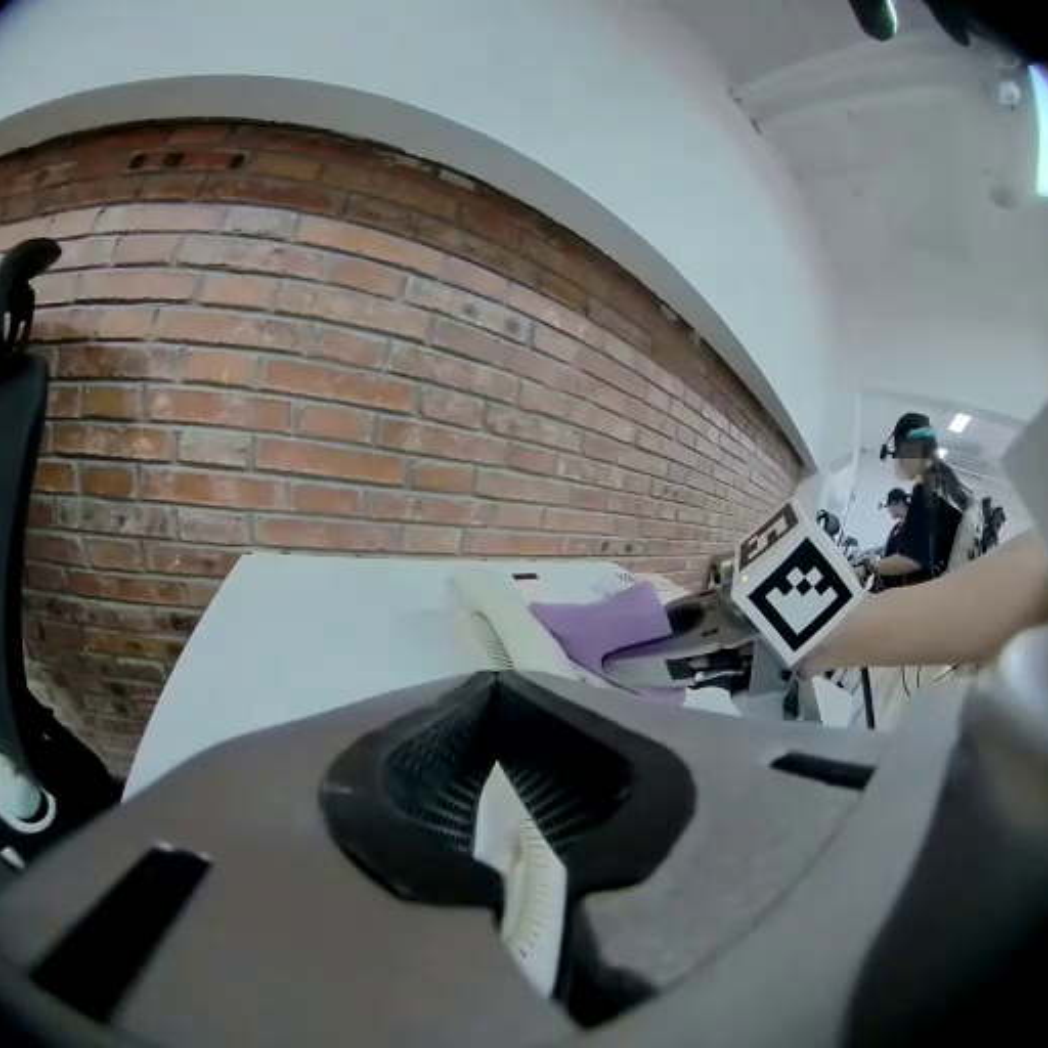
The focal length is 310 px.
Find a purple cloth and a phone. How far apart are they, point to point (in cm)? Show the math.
Purple cloth: pixel (631, 617), depth ≈ 23.2 cm
Phone: pixel (498, 627), depth ≈ 25.4 cm
Gap in the image plane ≈ 10.8 cm
Depth gap = 25.4 − 23.2 = 2.2 cm
Straight-line distance = √(gap in the image plane² + depth gap²) = √(10.8² + 2.2²) = 11.0 cm
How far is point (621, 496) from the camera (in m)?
0.764
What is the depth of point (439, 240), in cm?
40.8
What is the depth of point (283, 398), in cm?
38.6
